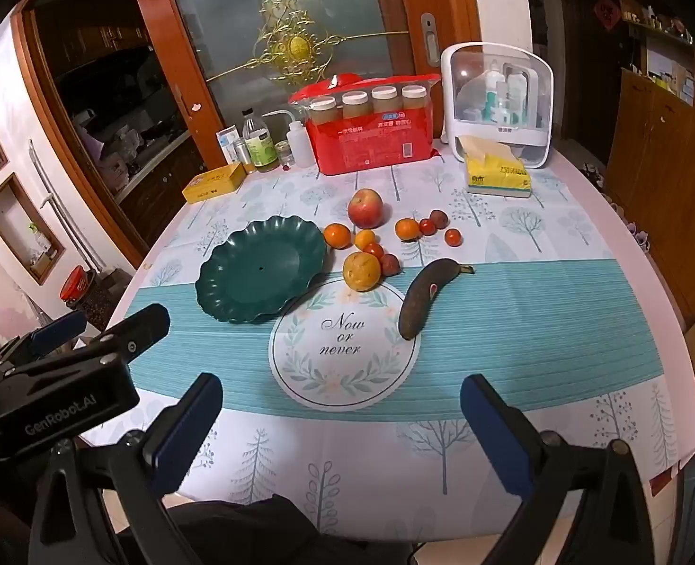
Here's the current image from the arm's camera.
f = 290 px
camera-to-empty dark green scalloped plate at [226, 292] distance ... 468 mm
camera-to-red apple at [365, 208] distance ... 478 mm
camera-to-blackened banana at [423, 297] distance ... 362 mm
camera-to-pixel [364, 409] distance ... 307 mm
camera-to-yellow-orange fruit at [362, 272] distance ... 392 mm
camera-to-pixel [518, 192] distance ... 494 mm
